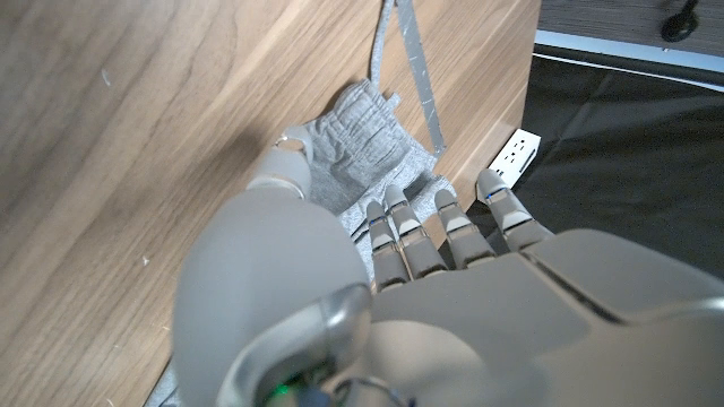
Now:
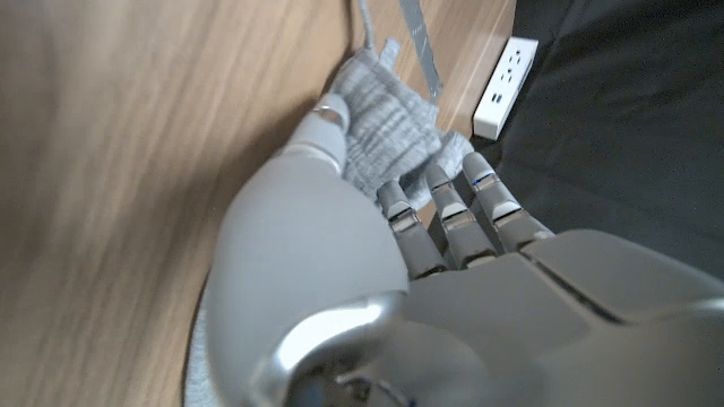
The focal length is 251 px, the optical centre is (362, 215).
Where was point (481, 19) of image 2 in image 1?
[488, 107]
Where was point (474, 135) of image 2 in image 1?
[477, 200]
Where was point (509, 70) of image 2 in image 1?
[513, 153]
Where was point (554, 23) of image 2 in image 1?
[560, 125]
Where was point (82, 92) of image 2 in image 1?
[227, 83]
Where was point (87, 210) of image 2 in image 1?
[204, 141]
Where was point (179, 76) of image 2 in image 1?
[271, 88]
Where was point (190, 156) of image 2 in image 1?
[261, 132]
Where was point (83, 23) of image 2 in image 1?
[241, 55]
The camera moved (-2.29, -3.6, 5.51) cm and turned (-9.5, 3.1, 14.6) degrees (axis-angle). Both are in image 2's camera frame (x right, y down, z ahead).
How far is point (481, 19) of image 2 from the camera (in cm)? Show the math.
Same point in image 1: (488, 107)
Lens distortion: small, but non-square pixels can throw off triangulation
Estimated depth ≈ 29.5 cm
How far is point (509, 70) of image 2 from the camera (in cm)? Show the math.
Same point in image 1: (513, 153)
Lens distortion: small, but non-square pixels can throw off triangulation
Estimated depth ≈ 42.3 cm
